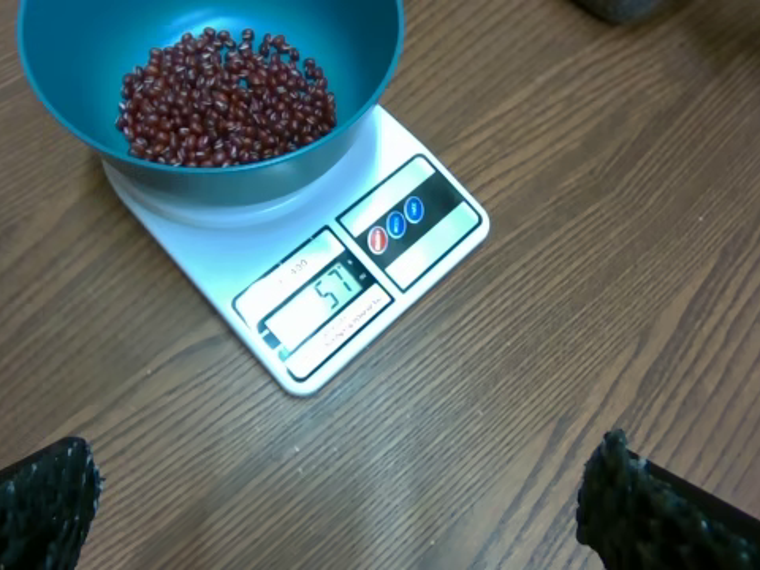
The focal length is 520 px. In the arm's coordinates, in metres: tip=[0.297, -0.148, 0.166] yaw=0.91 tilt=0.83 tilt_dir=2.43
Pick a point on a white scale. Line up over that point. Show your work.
White scale: at (309, 263)
Going straight down, the gripper lands at: (327, 481)
Error right in the image ≈ -0.012 m
Error up in the image ≈ 0.108 m
Image right, in the arm's axes = (cos(yaw), sin(yaw)) = (cos(0.91), sin(0.91)) = (0.614, 0.790)
Image up, in the arm's axes = (-sin(yaw), cos(yaw)) = (-0.790, 0.614)
Move = error right * image right + error up * image up = -0.012 * (0.614, 0.790) + 0.108 * (-0.790, 0.614) = (-0.093, 0.057) m
Goal = tip + move = (0.297, -0.148) + (-0.093, 0.057) = (0.204, -0.091) m
Distance to move = sqrt((-0.093)^2 + 0.057^2) = 0.109 m
Lined up to begin with (within 0.02 m)? 0.109 >= 0.02, so no
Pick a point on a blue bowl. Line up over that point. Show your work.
Blue bowl: at (87, 38)
Going straight down, the gripper lands at: (327, 481)
Error right in the image ≈ -0.127 m
Error up in the image ≈ 0.205 m
Image right, in the arm's axes = (cos(yaw), sin(yaw)) = (cos(0.91), sin(0.91)) = (0.614, 0.790)
Image up, in the arm's axes = (-sin(yaw), cos(yaw)) = (-0.790, 0.614)
Move = error right * image right + error up * image up = -0.127 * (0.614, 0.790) + 0.205 * (-0.790, 0.614) = (-0.240, 0.026) m
Goal = tip + move = (0.297, -0.148) + (-0.240, 0.026) = (0.057, -0.122) m
Distance to move = sqrt((-0.240)^2 + 0.026^2) = 0.241 m
Lined up to begin with (within 0.02 m)? 0.241 >= 0.02, so no
